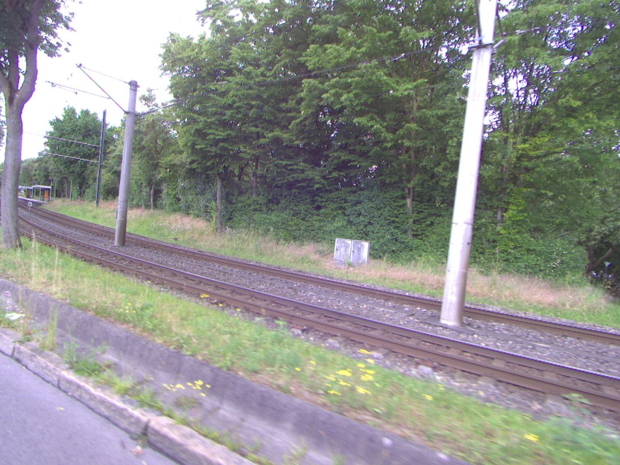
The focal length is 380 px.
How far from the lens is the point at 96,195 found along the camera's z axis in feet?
159

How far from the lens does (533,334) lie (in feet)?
25.1

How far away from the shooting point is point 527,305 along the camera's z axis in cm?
1137

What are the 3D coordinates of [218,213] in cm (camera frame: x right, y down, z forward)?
(-575, -114, 2380)

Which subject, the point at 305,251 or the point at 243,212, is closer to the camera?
the point at 305,251

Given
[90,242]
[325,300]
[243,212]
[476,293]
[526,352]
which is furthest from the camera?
[243,212]

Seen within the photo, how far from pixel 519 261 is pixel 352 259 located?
658 centimetres

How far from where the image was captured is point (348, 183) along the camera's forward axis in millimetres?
21523

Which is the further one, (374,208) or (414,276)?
(374,208)

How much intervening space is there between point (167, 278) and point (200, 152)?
15.5 m

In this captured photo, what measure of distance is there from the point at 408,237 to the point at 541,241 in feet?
17.1

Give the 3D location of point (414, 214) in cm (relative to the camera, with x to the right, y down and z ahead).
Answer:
(540, -89, 2024)

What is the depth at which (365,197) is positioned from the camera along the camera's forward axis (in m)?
18.8

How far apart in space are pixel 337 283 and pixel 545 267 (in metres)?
8.50

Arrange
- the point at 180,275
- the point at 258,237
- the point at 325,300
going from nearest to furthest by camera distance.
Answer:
the point at 325,300, the point at 180,275, the point at 258,237

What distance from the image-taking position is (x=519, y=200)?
49.9ft

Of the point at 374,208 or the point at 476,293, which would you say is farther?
the point at 374,208

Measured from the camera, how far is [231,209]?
2479 centimetres

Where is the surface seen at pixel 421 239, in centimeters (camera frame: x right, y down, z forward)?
(519, 31, 1819)

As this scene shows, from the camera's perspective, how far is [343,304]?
8828 millimetres

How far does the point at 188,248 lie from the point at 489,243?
14.2 m

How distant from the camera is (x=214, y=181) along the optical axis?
23.8m

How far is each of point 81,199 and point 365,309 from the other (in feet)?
182
